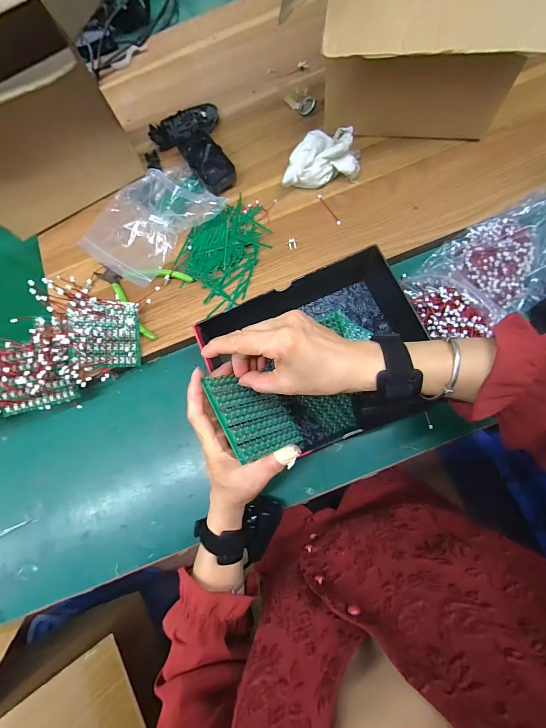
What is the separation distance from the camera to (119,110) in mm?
537

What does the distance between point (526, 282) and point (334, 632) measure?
0.436m

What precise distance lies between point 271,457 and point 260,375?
0.076 m

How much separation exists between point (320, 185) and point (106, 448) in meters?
0.486

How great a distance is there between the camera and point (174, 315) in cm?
44.2

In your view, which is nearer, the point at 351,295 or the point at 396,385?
the point at 396,385

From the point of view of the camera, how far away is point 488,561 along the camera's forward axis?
0.730 ft

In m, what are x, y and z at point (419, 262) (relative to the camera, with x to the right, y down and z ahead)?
(0.208, -0.144, 0.441)

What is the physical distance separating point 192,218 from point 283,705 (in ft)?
1.761

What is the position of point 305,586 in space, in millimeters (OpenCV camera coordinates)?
(30, 207, 288)

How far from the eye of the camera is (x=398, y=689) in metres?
0.185

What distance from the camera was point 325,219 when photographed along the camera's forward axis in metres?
0.448

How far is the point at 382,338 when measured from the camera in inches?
10.59

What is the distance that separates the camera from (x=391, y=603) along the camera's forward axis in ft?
0.757

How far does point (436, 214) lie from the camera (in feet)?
1.424

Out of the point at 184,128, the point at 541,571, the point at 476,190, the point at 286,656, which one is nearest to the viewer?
the point at 541,571

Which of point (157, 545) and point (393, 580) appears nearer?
point (393, 580)

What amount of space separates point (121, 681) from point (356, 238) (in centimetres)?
73.2

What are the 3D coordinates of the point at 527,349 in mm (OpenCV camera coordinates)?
(208, -12, 254)

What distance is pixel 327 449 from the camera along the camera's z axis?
40.2cm

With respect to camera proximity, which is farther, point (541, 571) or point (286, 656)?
point (286, 656)

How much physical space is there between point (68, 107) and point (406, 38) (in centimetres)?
39.5

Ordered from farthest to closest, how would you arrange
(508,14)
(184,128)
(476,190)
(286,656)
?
1. (184,128)
2. (476,190)
3. (508,14)
4. (286,656)
